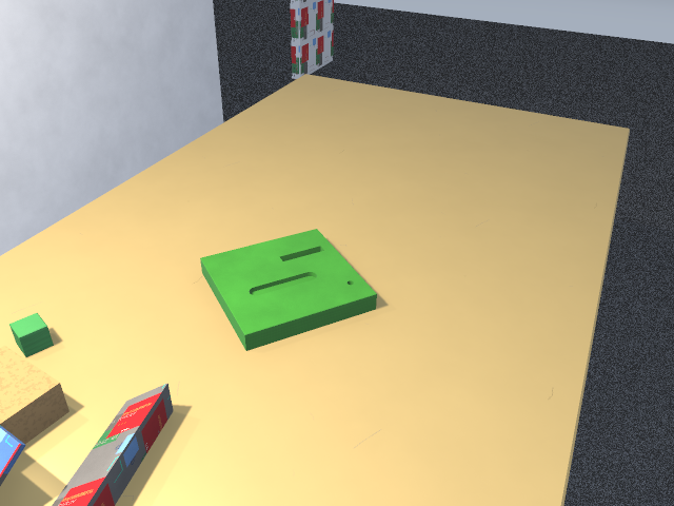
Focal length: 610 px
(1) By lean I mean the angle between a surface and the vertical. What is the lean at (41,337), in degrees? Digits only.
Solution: 0
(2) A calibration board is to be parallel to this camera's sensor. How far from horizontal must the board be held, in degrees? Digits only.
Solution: 56
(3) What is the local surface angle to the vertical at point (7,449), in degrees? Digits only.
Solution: 54
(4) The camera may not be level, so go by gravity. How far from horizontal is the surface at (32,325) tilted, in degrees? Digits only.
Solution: 1
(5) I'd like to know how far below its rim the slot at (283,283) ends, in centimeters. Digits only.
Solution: 0.5
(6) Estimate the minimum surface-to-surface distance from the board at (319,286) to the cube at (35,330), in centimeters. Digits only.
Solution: 14.8
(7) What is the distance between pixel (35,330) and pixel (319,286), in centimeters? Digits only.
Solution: 25.0
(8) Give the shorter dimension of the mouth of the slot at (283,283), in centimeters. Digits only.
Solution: 1.4
